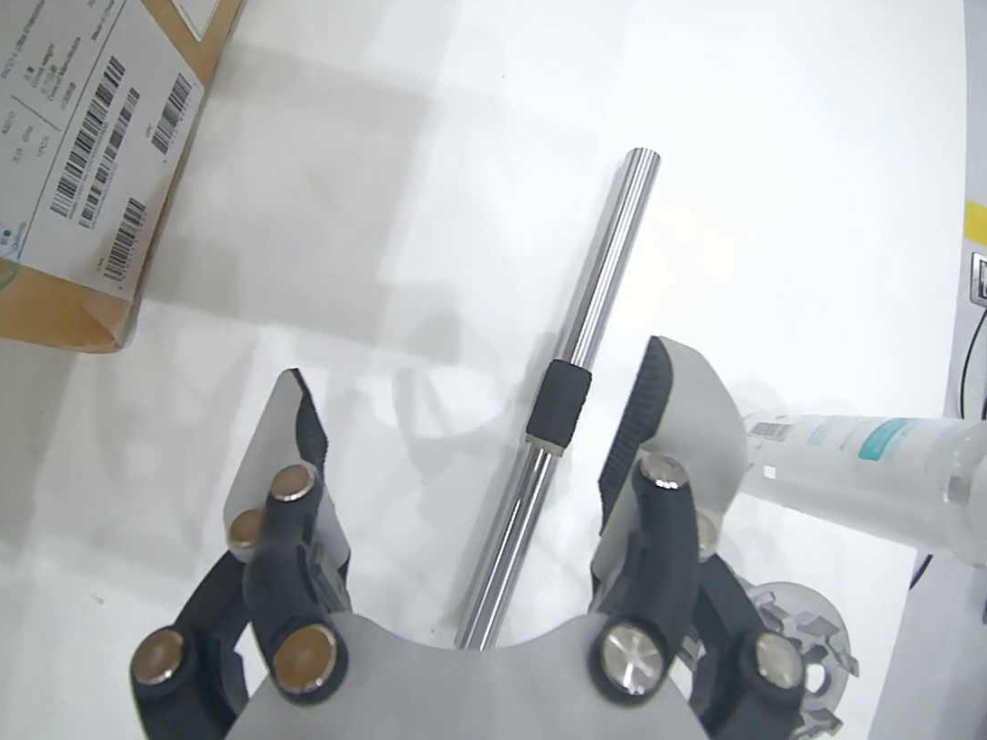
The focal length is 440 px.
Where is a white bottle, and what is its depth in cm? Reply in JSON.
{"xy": [969, 490], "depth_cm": 10.5}
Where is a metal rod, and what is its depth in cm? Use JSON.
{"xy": [531, 473], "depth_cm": 18.2}
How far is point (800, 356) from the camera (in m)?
0.209
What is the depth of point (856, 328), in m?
0.213
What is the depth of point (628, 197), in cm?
20.0
